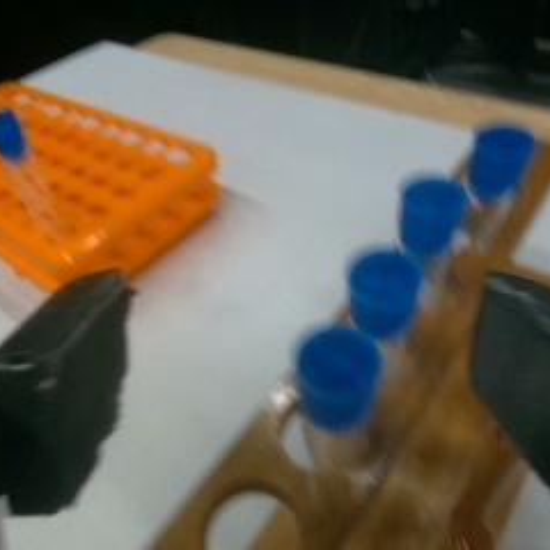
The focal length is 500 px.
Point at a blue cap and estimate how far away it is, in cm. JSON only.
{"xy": [340, 358], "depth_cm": 9.7}
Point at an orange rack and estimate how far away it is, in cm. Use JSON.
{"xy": [134, 189], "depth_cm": 29.2}
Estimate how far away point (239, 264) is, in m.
0.300
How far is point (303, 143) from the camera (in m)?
0.393
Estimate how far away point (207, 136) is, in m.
0.418
